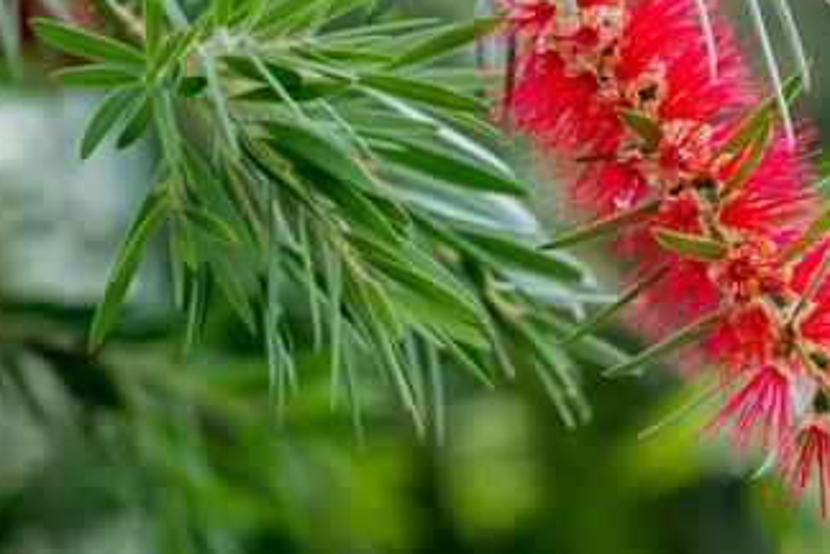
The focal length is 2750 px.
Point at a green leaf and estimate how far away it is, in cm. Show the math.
Pixel: (126, 265)
Endpoints: (90, 350), (157, 188)
Size in pixels = √((157 - 90)² + (350 - 188)²) = 175 px
Physical size ≈ 4.3 cm
Distance from the camera = focal length · physical size / size in pixels = 2750 · 4.3 / 175 = 67.6 cm
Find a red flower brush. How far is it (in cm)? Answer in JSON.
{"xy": [713, 214], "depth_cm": 67.6}
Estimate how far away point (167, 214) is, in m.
0.702
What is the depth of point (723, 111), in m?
0.681
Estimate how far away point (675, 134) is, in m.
0.674
